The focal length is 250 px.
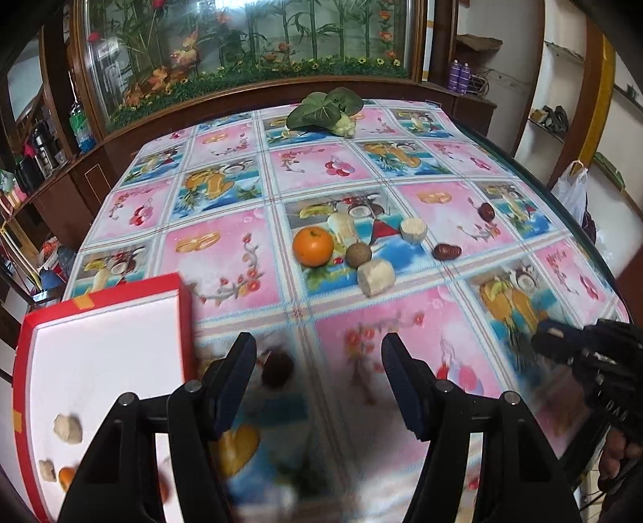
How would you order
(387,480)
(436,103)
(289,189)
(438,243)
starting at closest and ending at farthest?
(387,480), (438,243), (289,189), (436,103)

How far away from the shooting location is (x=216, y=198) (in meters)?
0.29

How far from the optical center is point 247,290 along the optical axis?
0.20 metres

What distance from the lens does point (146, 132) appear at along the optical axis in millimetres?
865

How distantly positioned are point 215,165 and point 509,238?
0.43 meters

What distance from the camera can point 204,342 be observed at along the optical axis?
0.17 metres

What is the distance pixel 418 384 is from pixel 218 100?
1.28m

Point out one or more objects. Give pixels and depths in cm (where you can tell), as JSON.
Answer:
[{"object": "red-rimmed white tray", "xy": [101, 362]}, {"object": "dark round fruit", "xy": [277, 368], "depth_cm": 16.3}, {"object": "leafy green vegetable", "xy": [326, 111], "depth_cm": 36.4}, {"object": "brown round fruit", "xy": [358, 254], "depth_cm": 20.3}, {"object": "plant display", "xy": [249, 52]}]

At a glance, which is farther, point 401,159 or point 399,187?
point 401,159

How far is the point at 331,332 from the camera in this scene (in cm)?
18.0

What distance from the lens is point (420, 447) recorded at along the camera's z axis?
124 millimetres

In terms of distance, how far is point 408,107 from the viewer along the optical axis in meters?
0.48

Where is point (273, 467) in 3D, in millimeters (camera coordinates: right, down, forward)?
(-29, 125, 120)

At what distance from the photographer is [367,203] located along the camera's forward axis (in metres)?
0.27

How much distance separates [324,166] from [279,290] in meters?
0.21

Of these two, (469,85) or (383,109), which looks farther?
(469,85)

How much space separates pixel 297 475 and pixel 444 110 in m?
1.66

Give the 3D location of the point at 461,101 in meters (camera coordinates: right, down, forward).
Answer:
(0.839, -0.997, 1.017)
